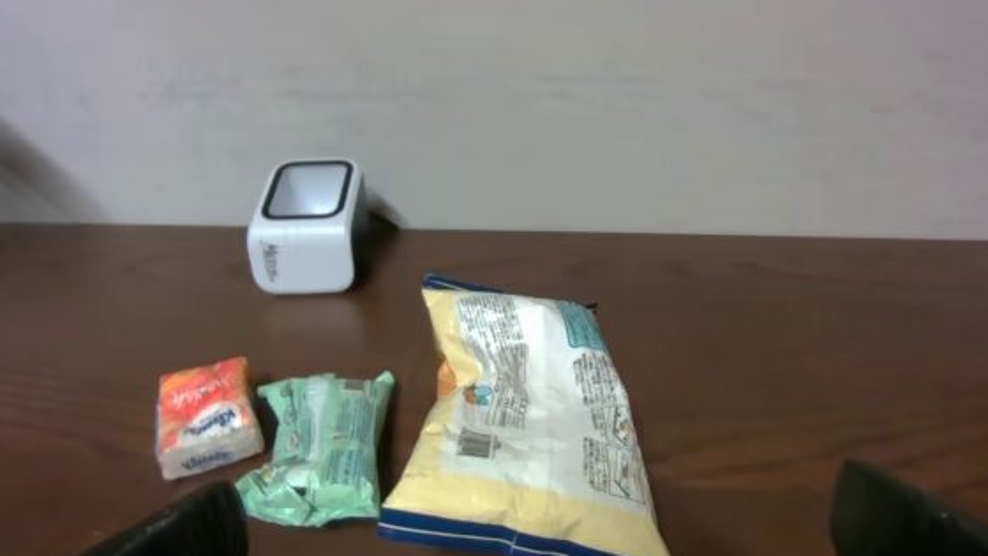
Query: From the camera's view, which way, right or left, would the gripper need to slide to meet the orange tissue pack at x=207, y=429?
A) right
B) left
Result: B) left
Query: Relative to the orange tissue pack at x=207, y=429, which way, left or right in the camera view, is the gripper's sideways misalignment?
A) right
B) left
Result: A) right
